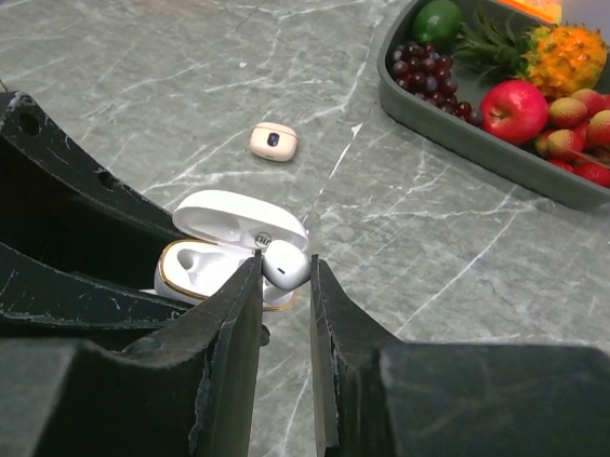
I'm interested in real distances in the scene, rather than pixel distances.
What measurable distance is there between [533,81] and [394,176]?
0.234 meters

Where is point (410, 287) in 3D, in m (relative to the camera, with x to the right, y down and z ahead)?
(0.111, 0.062, 0.451)

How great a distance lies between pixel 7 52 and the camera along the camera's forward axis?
521 millimetres

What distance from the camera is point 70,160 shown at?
14.9 cm

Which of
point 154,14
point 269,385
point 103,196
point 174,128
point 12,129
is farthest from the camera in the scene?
point 154,14

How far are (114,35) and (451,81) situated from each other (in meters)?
0.445

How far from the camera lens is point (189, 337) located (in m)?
0.081

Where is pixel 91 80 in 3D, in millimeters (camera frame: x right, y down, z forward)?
(-266, -185, 518)

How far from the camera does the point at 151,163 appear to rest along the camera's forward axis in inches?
18.76

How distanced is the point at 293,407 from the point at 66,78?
468 mm

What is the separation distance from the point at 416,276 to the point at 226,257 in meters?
0.332

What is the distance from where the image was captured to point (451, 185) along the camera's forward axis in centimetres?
51.7

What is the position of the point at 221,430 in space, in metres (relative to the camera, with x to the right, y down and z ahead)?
(-0.017, 0.042, 0.089)

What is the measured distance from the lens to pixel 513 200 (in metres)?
0.519

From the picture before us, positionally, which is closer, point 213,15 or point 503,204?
point 503,204

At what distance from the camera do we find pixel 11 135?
0.129 meters

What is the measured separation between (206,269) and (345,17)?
1.923 feet

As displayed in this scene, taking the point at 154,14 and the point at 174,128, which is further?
the point at 154,14

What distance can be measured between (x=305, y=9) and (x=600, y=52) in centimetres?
39.9

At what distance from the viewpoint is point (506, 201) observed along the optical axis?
0.518 m

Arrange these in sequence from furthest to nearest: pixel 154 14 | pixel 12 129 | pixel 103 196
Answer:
pixel 154 14, pixel 103 196, pixel 12 129

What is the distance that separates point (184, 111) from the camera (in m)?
0.515
